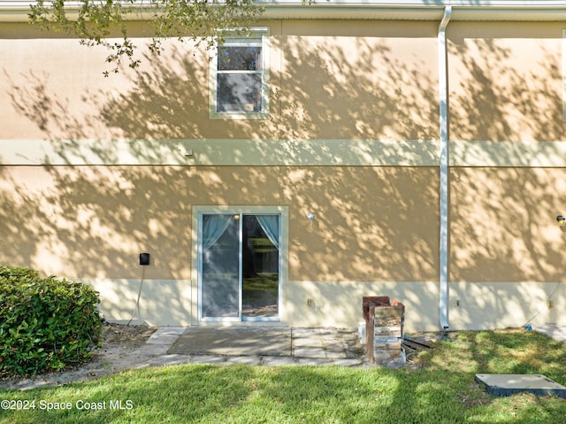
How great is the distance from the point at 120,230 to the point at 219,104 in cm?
315

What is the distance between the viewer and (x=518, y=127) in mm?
7953

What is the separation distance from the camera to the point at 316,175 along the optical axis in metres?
7.96

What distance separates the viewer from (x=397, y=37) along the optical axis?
7.99 meters

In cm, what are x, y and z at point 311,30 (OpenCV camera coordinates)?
(56, -354, 799)

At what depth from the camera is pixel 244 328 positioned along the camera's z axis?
7.73 m

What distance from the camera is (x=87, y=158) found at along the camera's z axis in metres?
7.98

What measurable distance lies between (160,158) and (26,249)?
3.17 m

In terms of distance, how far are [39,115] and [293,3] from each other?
5391mm

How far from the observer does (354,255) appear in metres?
7.92

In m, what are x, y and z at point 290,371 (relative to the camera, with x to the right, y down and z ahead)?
(0.10, 2.21, 5.67)

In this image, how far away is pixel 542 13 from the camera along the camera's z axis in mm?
7746

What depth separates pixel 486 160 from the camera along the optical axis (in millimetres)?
7922

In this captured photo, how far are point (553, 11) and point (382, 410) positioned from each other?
7866 mm

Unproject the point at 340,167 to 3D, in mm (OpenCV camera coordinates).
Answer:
(1129, -861, 7965)

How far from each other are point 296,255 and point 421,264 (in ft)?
7.95

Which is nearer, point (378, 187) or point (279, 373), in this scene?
point (279, 373)

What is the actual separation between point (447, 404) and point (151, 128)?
266 inches

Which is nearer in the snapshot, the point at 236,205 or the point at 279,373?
the point at 279,373

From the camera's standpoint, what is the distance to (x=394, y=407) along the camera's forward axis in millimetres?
4637
